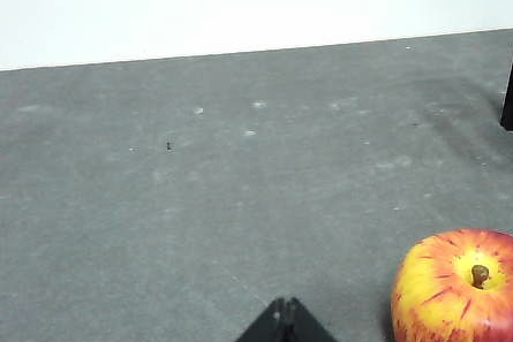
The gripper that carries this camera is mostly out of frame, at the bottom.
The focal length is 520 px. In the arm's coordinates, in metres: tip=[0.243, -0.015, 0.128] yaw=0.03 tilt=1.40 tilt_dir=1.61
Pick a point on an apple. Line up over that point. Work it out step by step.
Apple: at (478, 311)
Going straight down, the gripper lands: below the image
Gap right in the image ≈ 0.075 m
Gap up in the image ≈ 0.071 m
Image right, in the arm's axes = (cos(yaw), sin(yaw)) = (cos(0.03), sin(0.03)) = (1.000, 0.030)
Image up, in the arm's axes = (-sin(yaw), cos(yaw)) = (-0.030, 1.000)
Move = gap right × image right + gap up × image up = 0.075 × (1.000, 0.030) + 0.071 × (-0.030, 1.000) = (0.073, 0.073) m
Target = tip + move = (0.243, -0.015) + (0.073, 0.073) = (0.316, 0.058) m
Distance to move = √(0.073² + 0.073²) = 0.103 m
Lined up to begin with (within 0.02 m)? 0.103 ≥ 0.02, so no
